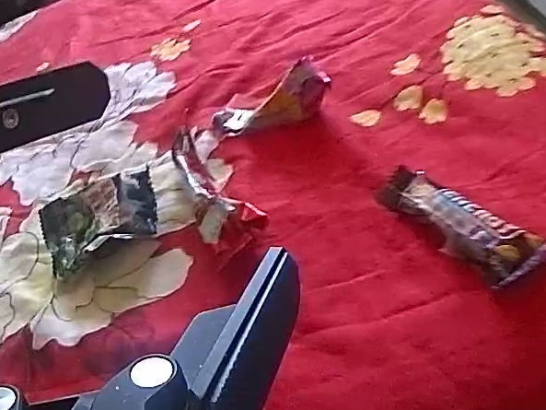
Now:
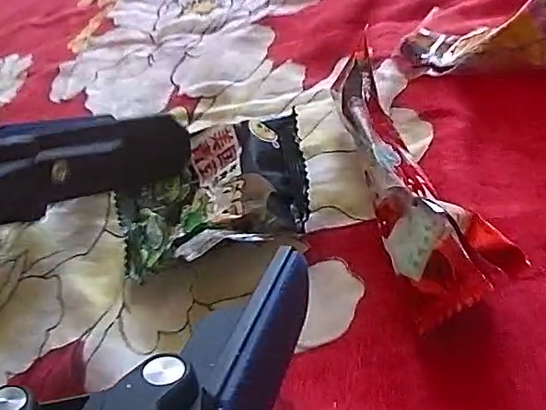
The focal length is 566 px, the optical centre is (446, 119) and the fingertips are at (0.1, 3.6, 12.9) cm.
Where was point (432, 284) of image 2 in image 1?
[223, 244]
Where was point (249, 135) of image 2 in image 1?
[121, 182]
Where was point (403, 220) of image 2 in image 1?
[208, 213]
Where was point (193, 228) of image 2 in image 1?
[92, 238]
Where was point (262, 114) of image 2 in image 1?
[131, 176]
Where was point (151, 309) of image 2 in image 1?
[70, 294]
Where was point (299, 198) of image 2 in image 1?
[152, 214]
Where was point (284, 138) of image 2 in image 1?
[143, 183]
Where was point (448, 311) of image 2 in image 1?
[230, 255]
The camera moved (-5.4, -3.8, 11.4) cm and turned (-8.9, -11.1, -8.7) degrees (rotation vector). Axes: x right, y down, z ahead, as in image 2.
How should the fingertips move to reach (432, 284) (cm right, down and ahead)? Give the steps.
Match in image 1: (223, 244)
Lens distortion: significant, but it mostly cancels in the depth
Without the rotation = (223, 244) rotated by (8.9, 11.1, 8.7) degrees = (336, 125)
Shift in y = 125 - 284 = -159 px
Pixels from centre = 125 - 119 = 6 px
Depth = (focal length · move down - pixels from centre · move ahead) / shift = (566 · (-3.8) - 6 · 11.4) / (-159) = (-2150.8 - 68.4) / (-159) = -2219.2 / (-159) = 14.0 cm
Right of the camera = (x - centre x) · depth / focal length = (432 - 446) · 14.0 / 566 = -0.3 cm
Down from the camera = (y - centre y) · depth / focal length = (284 - 119) · 14.0 / 566 = 4.1 cm
From the fingertips = (right, down, depth) - fingertips = (-0.3, 4.1, 14.0) - (0.1, 3.6, 12.9) = (-0.4, 0.5, 1.1) cm
Would closing now pinch that exact spot? maybe
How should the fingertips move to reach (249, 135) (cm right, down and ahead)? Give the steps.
Match in image 1: (121, 182)
Lens distortion: significant, but it mostly cancels in the depth
Without the rotation = (121, 182) rotated by (8.9, 11.1, 8.7) degrees = (254, 54)
Shift in y = 54 - 135 = -81 px
Pixels from centre = 54 - 119 = -65 px
Depth = (focal length · move down - pixels from centre · move ahead) / shift = (566 · (-3.8) - (-65) · 11.4) / (-81) = (-2150.8 - (-741)) / (-81) = -1409.8 / (-81) = 17.4 cm
Right of the camera ≈ -6.3 cm
Down from the camera ≈ 0.5 cm
From the fingertips = (right, down, depth) - fingertips = (-6.3, 0.5, 17.4) - (0.1, 3.6, 12.9) = (-6.4, -3.1, 4.5) cm
Would closing now pinch that exact spot? no
